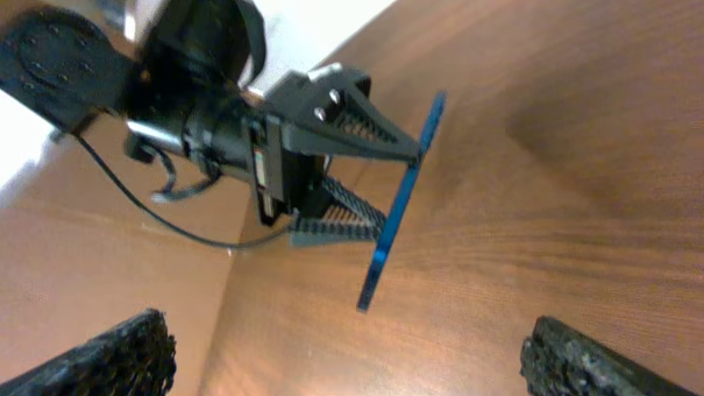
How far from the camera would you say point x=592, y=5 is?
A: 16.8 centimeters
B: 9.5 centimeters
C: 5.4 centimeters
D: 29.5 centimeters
D: 29.5 centimeters
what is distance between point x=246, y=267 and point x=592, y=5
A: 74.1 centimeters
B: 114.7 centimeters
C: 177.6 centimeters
A: 74.1 centimeters
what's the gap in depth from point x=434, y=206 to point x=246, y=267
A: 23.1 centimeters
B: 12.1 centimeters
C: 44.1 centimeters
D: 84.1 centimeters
C: 44.1 centimeters
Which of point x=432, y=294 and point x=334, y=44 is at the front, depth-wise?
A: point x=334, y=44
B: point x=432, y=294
B: point x=432, y=294
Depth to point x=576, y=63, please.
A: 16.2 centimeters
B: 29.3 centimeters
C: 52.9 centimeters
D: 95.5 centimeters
B: 29.3 centimeters
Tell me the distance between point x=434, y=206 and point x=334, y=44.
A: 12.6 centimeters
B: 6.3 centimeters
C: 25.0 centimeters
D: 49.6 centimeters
D: 49.6 centimeters
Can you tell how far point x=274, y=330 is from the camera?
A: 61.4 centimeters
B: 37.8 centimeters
A: 61.4 centimeters
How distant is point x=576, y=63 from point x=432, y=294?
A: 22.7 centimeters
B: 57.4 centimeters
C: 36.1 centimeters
A: 22.7 centimeters
